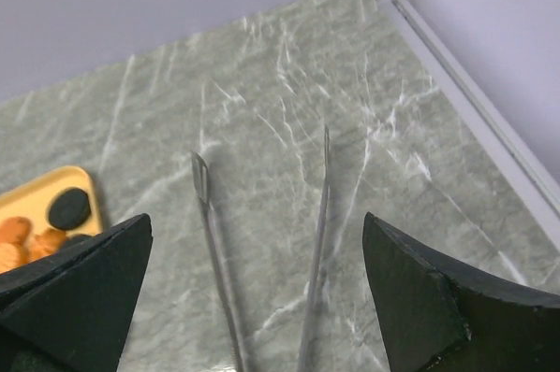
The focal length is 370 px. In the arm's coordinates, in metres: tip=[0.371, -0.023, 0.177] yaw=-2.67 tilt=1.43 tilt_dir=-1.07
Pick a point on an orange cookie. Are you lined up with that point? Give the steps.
Orange cookie: pixel (13, 230)
Spot straight below the gripper: (308, 313)
Gap right in the image ≈ -0.301 m
Gap up in the image ≈ 0.088 m
Image right, in the arm's axes = (cos(yaw), sin(yaw)) = (cos(-2.67), sin(-2.67)) = (-0.891, -0.454)
Image up, in the arm's axes = (-sin(yaw), cos(yaw)) = (0.454, -0.891)
Move = gap right × image right + gap up × image up = -0.301 × (-0.891, -0.454) + 0.088 × (0.454, -0.891) = (0.308, 0.058) m
Target = tip + move = (0.371, -0.023) + (0.308, 0.058) = (0.679, 0.035) m
Distance to move = √(0.308² + 0.058²) = 0.313 m
Lined up (within 0.02 m)? 0.313 ≥ 0.02, so no
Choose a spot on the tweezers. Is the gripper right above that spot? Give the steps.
Tweezers: pixel (198, 166)
Spot straight below the gripper: (308, 313)
Gap right in the image ≈ -0.103 m
Gap up in the image ≈ 0.144 m
Image right, in the arm's axes = (cos(yaw), sin(yaw)) = (cos(-2.67), sin(-2.67)) = (-0.891, -0.454)
Image up, in the arm's axes = (-sin(yaw), cos(yaw)) = (0.454, -0.891)
Move = gap right × image right + gap up × image up = -0.103 × (-0.891, -0.454) + 0.144 × (0.454, -0.891) = (0.157, -0.082) m
Target = tip + move = (0.371, -0.023) + (0.157, -0.082) = (0.528, -0.105) m
Distance to move = √(0.157² + (-0.082)²) = 0.177 m
Lined up (within 0.02 m)? 0.177 ≥ 0.02, so no
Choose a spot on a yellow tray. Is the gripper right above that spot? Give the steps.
Yellow tray: pixel (30, 200)
Spot straight below the gripper: (308, 313)
Gap right in the image ≈ -0.301 m
Gap up in the image ≈ 0.128 m
Image right, in the arm's axes = (cos(yaw), sin(yaw)) = (cos(-2.67), sin(-2.67)) = (-0.891, -0.454)
Image up, in the arm's axes = (-sin(yaw), cos(yaw)) = (0.454, -0.891)
Move = gap right × image right + gap up × image up = -0.301 × (-0.891, -0.454) + 0.128 × (0.454, -0.891) = (0.326, 0.023) m
Target = tip + move = (0.371, -0.023) + (0.326, 0.023) = (0.697, 0.000) m
Distance to move = √(0.326² + 0.023²) = 0.327 m
Lined up (within 0.02 m)? 0.327 ≥ 0.02, so no
